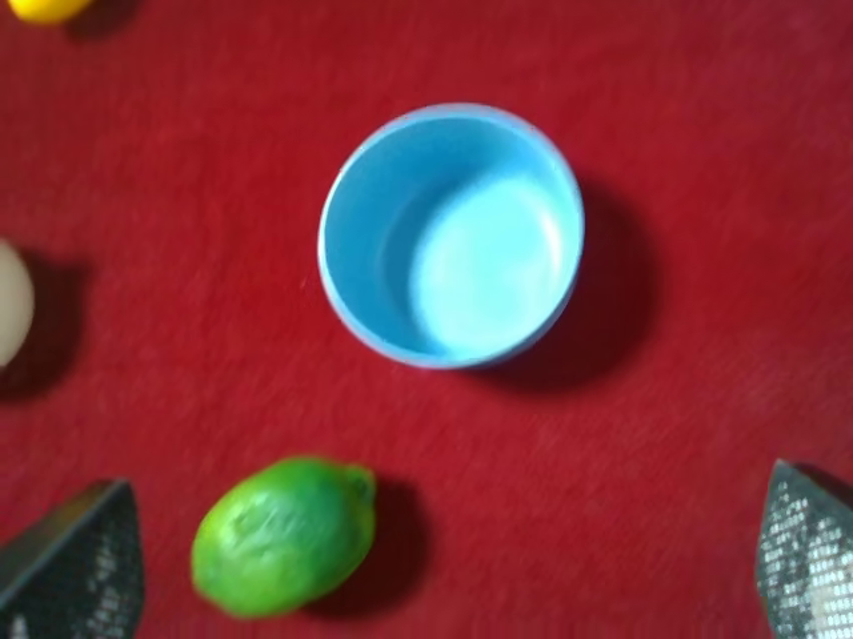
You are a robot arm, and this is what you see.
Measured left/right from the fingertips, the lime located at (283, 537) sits 2.4in to the left.
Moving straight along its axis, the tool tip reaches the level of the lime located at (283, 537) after 6.8in.
